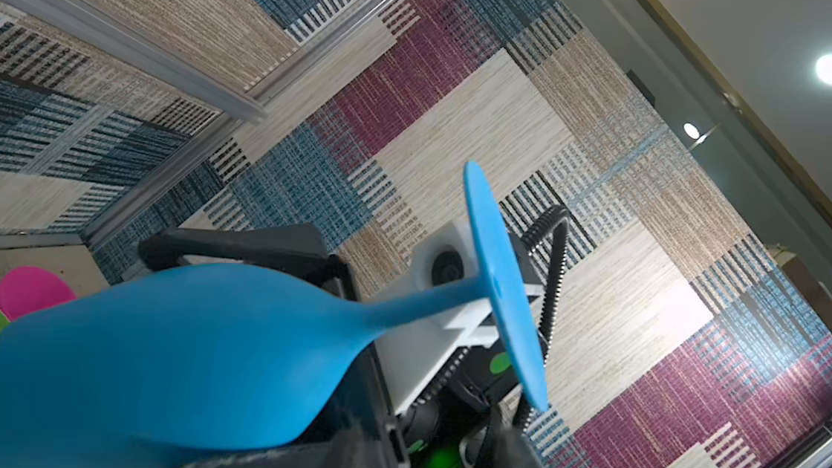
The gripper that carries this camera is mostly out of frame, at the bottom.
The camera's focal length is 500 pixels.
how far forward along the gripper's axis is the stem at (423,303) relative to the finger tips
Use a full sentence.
The axial distance from the jaws to the stem at (423,303) is 5.6 centimetres.
